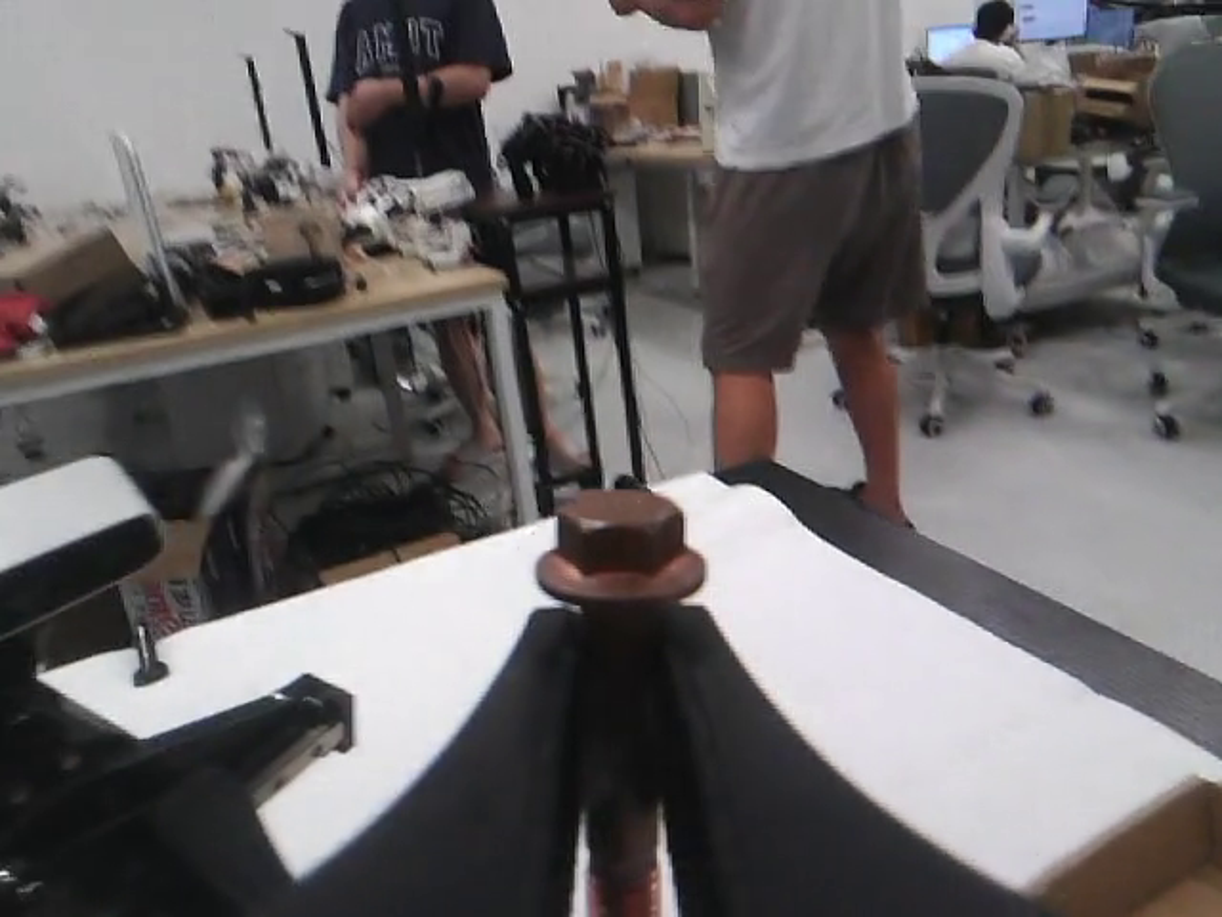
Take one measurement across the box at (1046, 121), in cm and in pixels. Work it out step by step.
Physical size ≈ 22.2 cm
Opposite edges: (1043, 161), (1050, 89)
Apparent size = √((1050 - 1043)² + (161 - 89)²) = 72 px
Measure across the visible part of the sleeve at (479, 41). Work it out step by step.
Physical size ≈ 14.8 cm
Opposite edges: (451, 41), (505, 41)
Apparent size = 505 - 451 = 54 px
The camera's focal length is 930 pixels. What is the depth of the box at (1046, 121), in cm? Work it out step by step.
Distance = focal length × physical size / apparent size = 930 × 22.2 / 72 = 286.8 cm
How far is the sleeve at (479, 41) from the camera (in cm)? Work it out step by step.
Distance = focal length × physical size / apparent size = 930 × 14.8 / 54 = 254.9 cm
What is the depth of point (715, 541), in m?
0.76
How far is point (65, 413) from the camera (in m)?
2.96
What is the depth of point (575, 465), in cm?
264.6
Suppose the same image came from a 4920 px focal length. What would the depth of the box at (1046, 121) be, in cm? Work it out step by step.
Distance = focal length × physical size / apparent size = 4920 × 22.2 / 72 = 1517.0 cm
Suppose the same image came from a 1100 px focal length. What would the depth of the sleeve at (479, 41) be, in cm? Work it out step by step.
Distance = focal length × physical size / apparent size = 1100 × 14.8 / 54 = 301.5 cm
